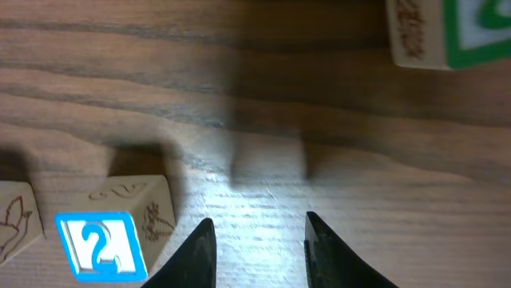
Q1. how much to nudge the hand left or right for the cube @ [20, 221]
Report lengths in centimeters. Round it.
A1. left: 11 centimeters

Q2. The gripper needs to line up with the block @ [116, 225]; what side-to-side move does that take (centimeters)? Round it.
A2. left: 5 centimeters

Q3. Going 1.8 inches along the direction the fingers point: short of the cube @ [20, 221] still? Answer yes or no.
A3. no

